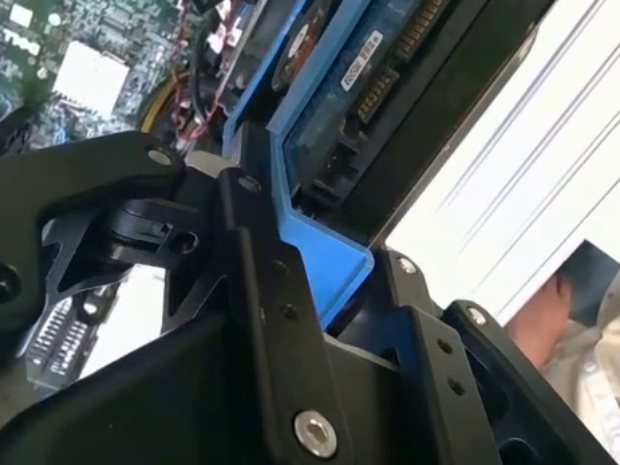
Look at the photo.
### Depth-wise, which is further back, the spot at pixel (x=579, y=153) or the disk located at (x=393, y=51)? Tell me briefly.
The spot at pixel (x=579, y=153) is the more distant one.

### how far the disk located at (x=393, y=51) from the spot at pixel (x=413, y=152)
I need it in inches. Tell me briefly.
My estimate is 1 inch.

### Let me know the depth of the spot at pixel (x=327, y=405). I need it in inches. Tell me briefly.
3 inches, roughly.

